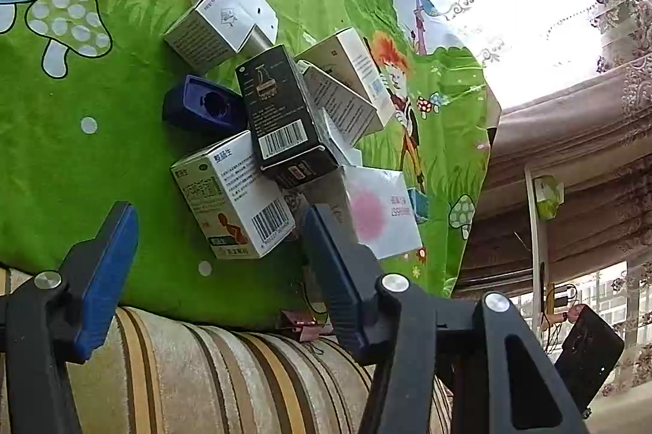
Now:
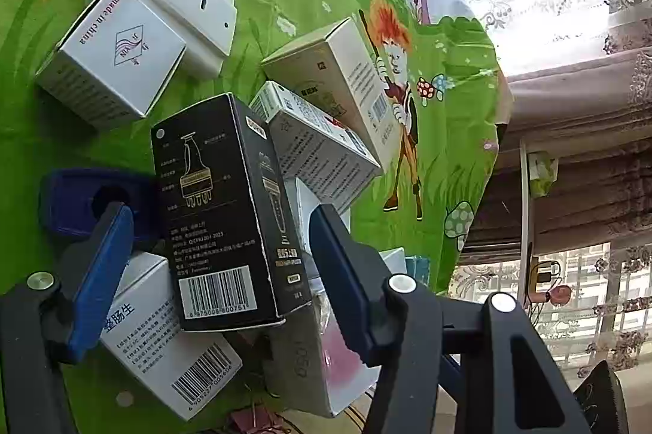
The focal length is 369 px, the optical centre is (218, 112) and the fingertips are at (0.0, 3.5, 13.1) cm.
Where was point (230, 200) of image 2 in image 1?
[287, 91]
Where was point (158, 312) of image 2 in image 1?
[245, 161]
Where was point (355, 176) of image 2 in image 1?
[360, 115]
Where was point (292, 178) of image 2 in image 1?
[321, 108]
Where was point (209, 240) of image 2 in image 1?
[276, 112]
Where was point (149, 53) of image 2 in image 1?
[237, 22]
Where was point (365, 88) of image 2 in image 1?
[365, 70]
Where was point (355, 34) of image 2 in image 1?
[358, 41]
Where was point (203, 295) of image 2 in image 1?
[274, 142]
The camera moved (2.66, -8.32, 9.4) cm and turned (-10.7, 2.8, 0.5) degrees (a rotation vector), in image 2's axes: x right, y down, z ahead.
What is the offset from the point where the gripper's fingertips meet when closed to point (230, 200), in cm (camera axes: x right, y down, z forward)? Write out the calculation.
In image 1: (287, 91)
Lens distortion: small
With the camera's turn undone = (287, 91) rotated by (10.7, -2.8, -0.5) degrees = (270, 20)
Disparity in y = 20 - 200 = -180 px
Pixels from centre = 20 - 112 = -92 px
Depth = (focal length · move down - pixels from centre · move ahead) / disparity = (369 · (-8.32) - (-92) · 9.4) / (-180) = (-3070.08 - (-864.8)) / (-180) = -2205.28 / (-180) = 12.3 cm
Right of the camera = (x - centre x) · depth / focal length = (230 - 218) · 12.3 / 369 = 0.4 cm
Down from the camera = (y - centre y) · depth / focal length = (200 - 112) · 12.3 / 369 = 2.9 cm
Offset = (right, down, depth) - fingertips = (0.4, 2.9, 12.3) - (0.0, 3.5, 13.1) = (0.4, -0.6, -0.8) cm
Is that point where the fingertips would close? yes
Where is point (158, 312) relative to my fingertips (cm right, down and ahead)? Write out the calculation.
In image 1: (245, 161)
Lens distortion: too large to triangulate
Depth by eye ≈ 11.7 cm
Right of the camera ≈ -2.1 cm
Down from the camera ≈ 7.2 cm
Offset = (right, down, depth) - fingertips = (-2.1, 7.2, 11.7) - (0.0, 3.5, 13.1) = (-2.1, 3.7, -1.4) cm
Is that point where the fingertips would close? no
